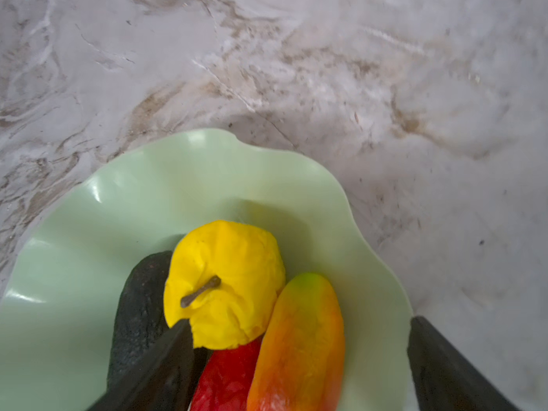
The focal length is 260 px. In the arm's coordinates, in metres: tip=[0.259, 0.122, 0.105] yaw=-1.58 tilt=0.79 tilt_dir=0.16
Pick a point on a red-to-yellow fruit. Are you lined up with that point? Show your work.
Red-to-yellow fruit: pixel (295, 390)
Where the gripper would land if it went straight down: (310, 317)
Error right in the image ≈ -0.007 m
Error up in the image ≈ -0.025 m
Image right, in the arm's axes = (cos(yaw), sin(yaw)) = (cos(-1.58), sin(-1.58)) = (-0.009, -1.000)
Image up, in the arm's axes = (-sin(yaw), cos(yaw)) = (1.000, -0.009)
Move = error right × image right + error up × image up = -0.007 × (-0.009, -1.000) + (-0.025) × (1.000, -0.009) = (-0.025, 0.007) m
Target = tip + move = (0.259, 0.122) + (-0.025, 0.007) = (0.234, 0.129) m
Distance to move = √((-0.025)² + 0.007²) = 0.026 m
Lined up (within 0.02 m)? 0.026 ≥ 0.02, so no
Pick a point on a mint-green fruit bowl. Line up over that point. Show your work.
Mint-green fruit bowl: pixel (193, 179)
Where the gripper would land if it went straight down: (310, 317)
Error right in the image ≈ -0.076 m
Error up in the image ≈ 0.072 m
Image right, in the arm's axes = (cos(yaw), sin(yaw)) = (cos(-1.58), sin(-1.58)) = (-0.009, -1.000)
Image up, in the arm's axes = (-sin(yaw), cos(yaw)) = (1.000, -0.009)
Move = error right × image right + error up × image up = -0.076 × (-0.009, -1.000) + 0.072 × (1.000, -0.009) = (0.073, 0.075) m
Target = tip + move = (0.259, 0.122) + (0.073, 0.075) = (0.332, 0.197) m
Distance to move = √(0.073² + 0.075²) = 0.105 m
Lined up already (within 0.02 m)? 0.105 ≥ 0.02, so no
